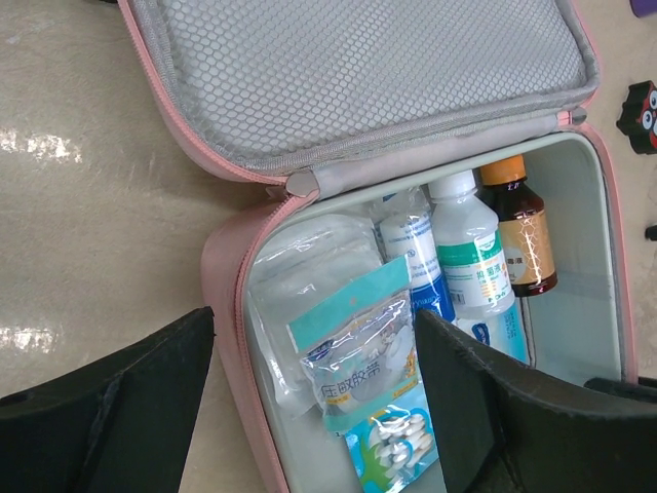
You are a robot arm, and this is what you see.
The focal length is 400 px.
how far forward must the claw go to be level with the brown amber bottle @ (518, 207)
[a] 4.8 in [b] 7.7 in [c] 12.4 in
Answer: [a] 4.8 in
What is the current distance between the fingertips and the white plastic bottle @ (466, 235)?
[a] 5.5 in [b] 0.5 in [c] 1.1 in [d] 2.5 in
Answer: [a] 5.5 in
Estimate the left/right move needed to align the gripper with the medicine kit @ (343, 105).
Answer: 0.5 in right.
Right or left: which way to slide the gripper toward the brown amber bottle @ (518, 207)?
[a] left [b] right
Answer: [b] right
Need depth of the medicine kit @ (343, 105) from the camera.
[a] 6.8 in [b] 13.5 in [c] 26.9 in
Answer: [a] 6.8 in
